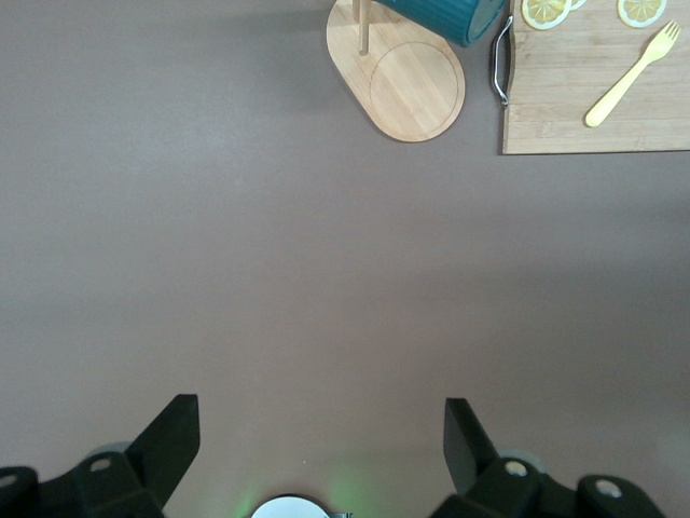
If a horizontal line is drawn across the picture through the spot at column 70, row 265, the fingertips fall below it.
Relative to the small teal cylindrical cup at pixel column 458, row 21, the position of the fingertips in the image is lower.
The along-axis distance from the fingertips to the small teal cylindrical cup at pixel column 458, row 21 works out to 17 centimetres.
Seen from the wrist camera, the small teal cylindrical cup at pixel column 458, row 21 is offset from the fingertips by 9 centimetres to the right.
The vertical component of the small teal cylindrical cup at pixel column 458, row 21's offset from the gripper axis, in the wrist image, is 23 centimetres up.
